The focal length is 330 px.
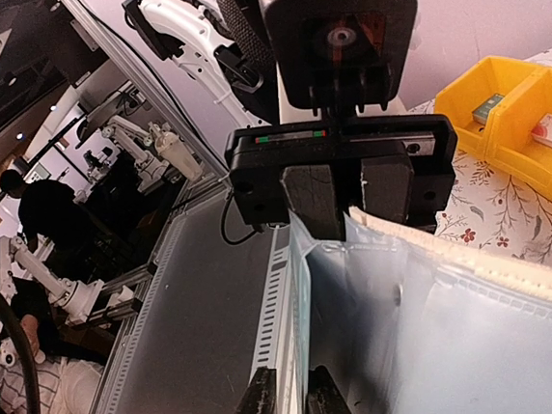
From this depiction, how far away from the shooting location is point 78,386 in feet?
2.168

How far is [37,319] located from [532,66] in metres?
1.231

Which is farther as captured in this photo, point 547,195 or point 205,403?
point 205,403

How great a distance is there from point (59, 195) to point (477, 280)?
3109mm

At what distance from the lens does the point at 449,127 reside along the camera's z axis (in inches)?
4.88

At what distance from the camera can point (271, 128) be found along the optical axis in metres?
0.142

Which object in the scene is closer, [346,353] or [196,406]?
[346,353]

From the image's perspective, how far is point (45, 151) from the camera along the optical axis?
10.167 ft

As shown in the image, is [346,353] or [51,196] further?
[51,196]

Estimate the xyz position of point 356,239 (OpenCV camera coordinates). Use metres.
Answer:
(0.023, 0.009, 0.093)

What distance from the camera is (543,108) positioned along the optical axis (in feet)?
1.127

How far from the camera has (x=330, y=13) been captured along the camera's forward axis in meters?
0.064

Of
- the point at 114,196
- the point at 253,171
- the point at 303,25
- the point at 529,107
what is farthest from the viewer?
the point at 114,196

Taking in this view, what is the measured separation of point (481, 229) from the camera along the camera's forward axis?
34.0 centimetres

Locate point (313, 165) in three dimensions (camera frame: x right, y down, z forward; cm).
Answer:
(1.4, -1.6, 12.4)

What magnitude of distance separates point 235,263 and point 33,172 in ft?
11.169

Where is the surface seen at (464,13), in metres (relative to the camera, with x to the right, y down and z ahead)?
(0.376, -0.393, 0.506)

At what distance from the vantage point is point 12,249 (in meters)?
0.725

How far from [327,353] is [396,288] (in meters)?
0.037

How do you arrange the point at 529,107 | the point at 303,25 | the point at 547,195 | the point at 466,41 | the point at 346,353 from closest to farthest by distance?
the point at 303,25
the point at 346,353
the point at 547,195
the point at 529,107
the point at 466,41

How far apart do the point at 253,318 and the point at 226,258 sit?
186mm

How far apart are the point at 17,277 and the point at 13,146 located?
4187mm

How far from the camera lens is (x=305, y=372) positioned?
0.273ft
